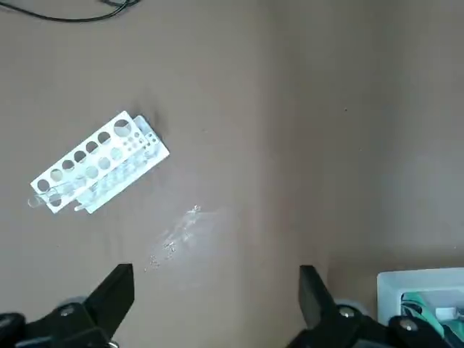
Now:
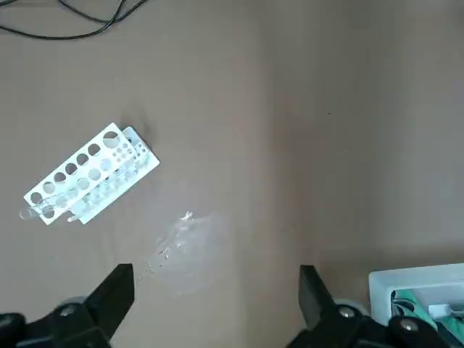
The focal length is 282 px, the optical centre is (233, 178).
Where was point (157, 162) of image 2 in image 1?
[167, 153]
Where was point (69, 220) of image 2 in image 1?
[75, 209]
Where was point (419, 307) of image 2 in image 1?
[426, 310]
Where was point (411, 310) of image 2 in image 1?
[419, 312]
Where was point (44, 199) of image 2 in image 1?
[52, 187]
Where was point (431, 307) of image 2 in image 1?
[438, 309]
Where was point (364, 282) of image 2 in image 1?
[372, 284]
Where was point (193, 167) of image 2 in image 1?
[204, 159]
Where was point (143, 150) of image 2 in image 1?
[154, 140]
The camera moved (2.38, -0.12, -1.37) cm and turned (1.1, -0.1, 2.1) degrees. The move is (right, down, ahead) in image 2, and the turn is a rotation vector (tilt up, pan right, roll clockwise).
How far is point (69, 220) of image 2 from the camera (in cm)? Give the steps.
In image 1: (75, 209)
Lens distortion: small
Without the rotation = (75, 209) rotated by (-1.1, 0.1, -2.1) degrees = (77, 220)
Parallax in x = 77 − 69 = 8 px, too small to triangulate
Estimated depth ≈ 60.8 cm
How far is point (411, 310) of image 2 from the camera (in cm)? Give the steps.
In image 1: (419, 312)
Lens distortion: small
Without the rotation = (419, 312) rotated by (-1.1, 0.1, -2.1) degrees = (426, 312)
Parallax in x = 426 − 411 = 15 px
Pixels from centre = 426 − 233 = 193 px
Depth = (focal length × move right − pixels from centre × move ahead) / parallax = (282 × 2.38 − 193 × (-1.37)) / 15 = (671.16 − (-264.41)) / 15 = 935.57 / 15 = 62.4 cm
